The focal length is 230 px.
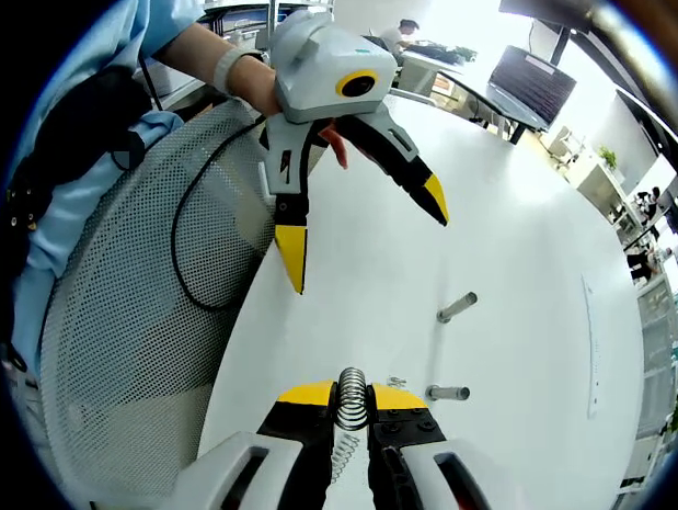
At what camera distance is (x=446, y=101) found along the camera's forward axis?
278.5 cm

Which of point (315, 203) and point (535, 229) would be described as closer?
point (315, 203)

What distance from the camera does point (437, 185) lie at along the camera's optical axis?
19.0 centimetres

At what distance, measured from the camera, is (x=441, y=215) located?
198mm

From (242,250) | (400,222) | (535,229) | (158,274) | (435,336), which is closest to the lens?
(158,274)

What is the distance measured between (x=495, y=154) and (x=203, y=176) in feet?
1.998

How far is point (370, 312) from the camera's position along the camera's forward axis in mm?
226

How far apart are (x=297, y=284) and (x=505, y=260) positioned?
0.973 feet

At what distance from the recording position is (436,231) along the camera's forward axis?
0.942ft

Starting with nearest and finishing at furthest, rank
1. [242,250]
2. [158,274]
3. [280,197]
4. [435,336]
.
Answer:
[280,197], [158,274], [435,336], [242,250]

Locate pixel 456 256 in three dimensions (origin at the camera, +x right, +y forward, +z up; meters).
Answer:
(0.150, 0.271, 0.000)

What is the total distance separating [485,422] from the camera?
0.540ft

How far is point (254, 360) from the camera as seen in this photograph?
0.193 metres

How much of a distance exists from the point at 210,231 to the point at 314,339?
157 millimetres

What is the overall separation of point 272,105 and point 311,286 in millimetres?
176

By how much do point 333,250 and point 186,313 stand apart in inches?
6.93

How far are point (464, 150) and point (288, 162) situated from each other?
0.445 meters

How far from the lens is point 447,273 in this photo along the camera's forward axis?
0.839 ft

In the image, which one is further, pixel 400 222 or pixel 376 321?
pixel 400 222

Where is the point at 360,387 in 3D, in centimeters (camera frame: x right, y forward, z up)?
(1.0, 10.0, -6.5)

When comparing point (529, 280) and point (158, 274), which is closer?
point (158, 274)

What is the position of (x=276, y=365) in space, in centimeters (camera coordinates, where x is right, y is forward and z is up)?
(-5.9, 19.2, -10.2)

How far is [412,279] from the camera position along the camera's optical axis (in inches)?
9.80
